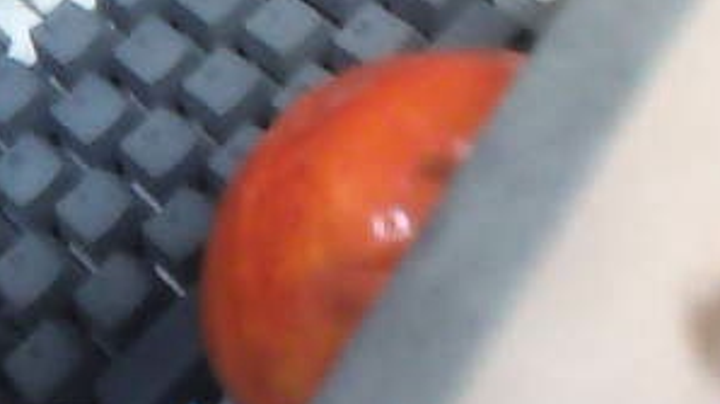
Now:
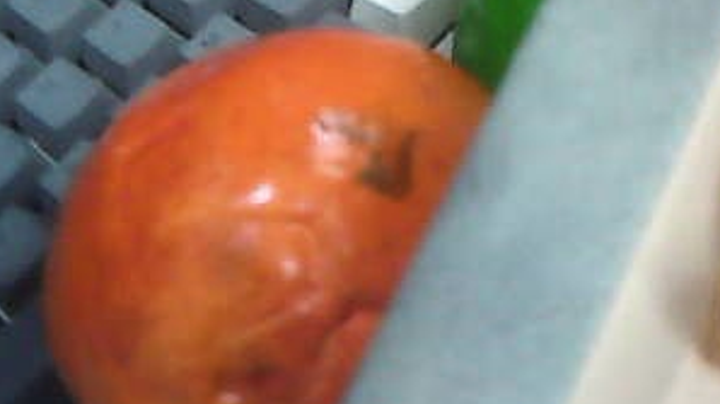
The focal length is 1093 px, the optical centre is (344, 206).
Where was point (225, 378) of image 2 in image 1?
hidden
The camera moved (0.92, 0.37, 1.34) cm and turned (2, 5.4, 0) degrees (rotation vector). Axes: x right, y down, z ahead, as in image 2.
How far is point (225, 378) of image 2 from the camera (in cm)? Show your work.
In image 1: hidden, so can't triangulate
Depth ≈ 13.6 cm
